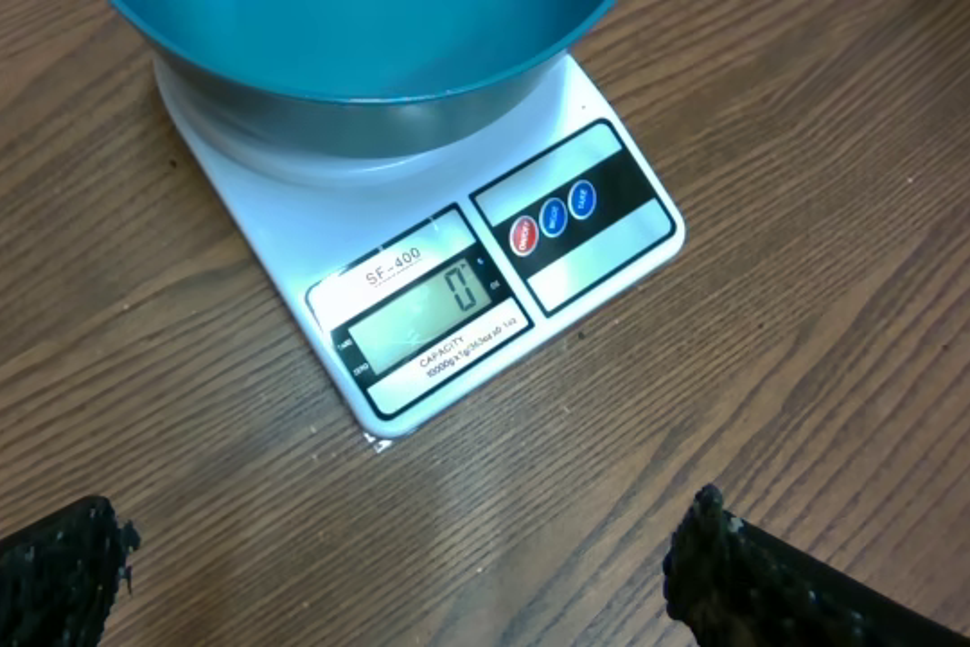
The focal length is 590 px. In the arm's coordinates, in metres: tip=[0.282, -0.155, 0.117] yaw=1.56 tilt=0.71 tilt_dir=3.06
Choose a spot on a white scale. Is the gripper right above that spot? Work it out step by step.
White scale: at (439, 252)
Where the gripper would land: (385, 500)
Gap right in the picture ≈ 0.018 m
Gap up in the picture ≈ 0.090 m
Picture right, in the arm's axes = (cos(yaw), sin(yaw)) = (cos(1.56), sin(1.56)) = (0.011, 1.000)
Picture up, in the arm's axes = (-sin(yaw), cos(yaw)) = (-1.000, 0.011)
Move = gap right × picture right + gap up × picture up = 0.018 × (0.011, 1.000) + 0.090 × (-1.000, 0.011) = (-0.090, 0.019) m
Target = tip + move = (0.282, -0.155) + (-0.090, 0.019) = (0.192, -0.136) m
Distance to move = √((-0.090)² + 0.019²) = 0.092 m
Lined up (within 0.02 m)? 0.092 ≥ 0.02, so no
